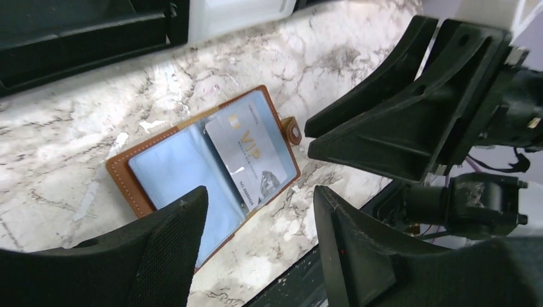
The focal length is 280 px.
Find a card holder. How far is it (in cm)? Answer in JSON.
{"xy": [174, 163], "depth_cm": 20.7}
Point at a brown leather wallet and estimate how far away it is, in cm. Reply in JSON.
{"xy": [118, 167], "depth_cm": 17.8}
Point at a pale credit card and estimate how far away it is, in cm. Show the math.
Location: (236, 130)
Endpoints: (226, 109), (271, 194)
Span in pixels = √((271 - 226)² + (194 - 109)²) = 96 px
Actual span ≈ 8.9 cm
Depth = focal length · actual span / span in pixels = 280 · 8.9 / 96 = 26.0 cm
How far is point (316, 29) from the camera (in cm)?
34.1
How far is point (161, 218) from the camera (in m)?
0.095
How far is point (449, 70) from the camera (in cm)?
15.5
